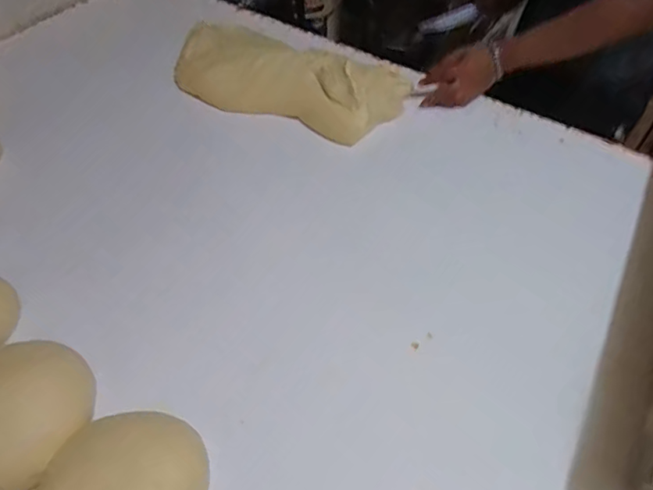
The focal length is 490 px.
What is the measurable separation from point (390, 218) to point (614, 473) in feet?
1.779

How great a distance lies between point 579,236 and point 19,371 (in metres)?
0.867

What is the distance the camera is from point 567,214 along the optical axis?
2.860 feet

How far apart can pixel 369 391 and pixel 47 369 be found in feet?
1.829

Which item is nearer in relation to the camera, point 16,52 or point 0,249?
point 0,249

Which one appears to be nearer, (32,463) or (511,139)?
(32,463)

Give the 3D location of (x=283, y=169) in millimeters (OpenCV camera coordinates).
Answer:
(-81, -144, 943)

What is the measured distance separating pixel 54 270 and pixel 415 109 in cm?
72.5

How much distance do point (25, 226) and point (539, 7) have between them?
3.678 feet

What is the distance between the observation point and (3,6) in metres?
1.047

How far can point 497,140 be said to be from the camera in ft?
3.018

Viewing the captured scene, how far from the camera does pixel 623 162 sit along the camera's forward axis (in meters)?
0.863

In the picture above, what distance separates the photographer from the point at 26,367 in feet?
1.928

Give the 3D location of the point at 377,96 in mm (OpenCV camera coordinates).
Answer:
(92, -268, 890)

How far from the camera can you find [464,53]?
2.964 feet

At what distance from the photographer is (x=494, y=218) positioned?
35.98 inches

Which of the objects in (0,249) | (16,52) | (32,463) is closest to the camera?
(32,463)

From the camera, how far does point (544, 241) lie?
2.906 ft

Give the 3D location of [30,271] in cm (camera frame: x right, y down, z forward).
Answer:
(-52.0, 4.7, 86.8)

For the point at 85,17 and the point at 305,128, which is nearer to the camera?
the point at 305,128

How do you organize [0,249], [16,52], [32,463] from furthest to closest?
[16,52]
[0,249]
[32,463]

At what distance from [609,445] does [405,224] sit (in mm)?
499

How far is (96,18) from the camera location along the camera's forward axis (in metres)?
1.257
